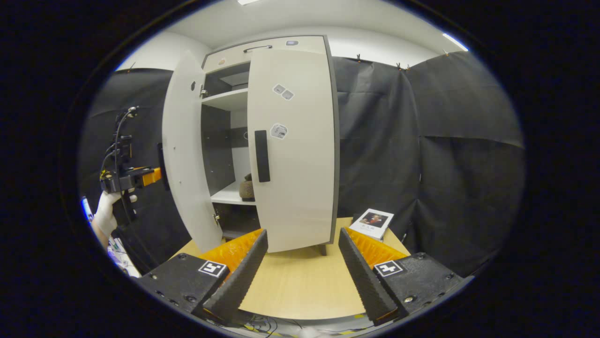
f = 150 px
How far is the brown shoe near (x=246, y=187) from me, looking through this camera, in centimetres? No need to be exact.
Roughly 52 centimetres from the viewpoint.
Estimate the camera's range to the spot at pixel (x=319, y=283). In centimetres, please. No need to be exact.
41 centimetres, roughly.
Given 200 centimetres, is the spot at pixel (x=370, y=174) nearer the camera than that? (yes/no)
yes
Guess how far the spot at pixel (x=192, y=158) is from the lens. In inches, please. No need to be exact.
17 inches from the camera.
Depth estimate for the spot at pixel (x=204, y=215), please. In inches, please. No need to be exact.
18 inches.
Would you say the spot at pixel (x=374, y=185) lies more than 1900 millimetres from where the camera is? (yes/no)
no
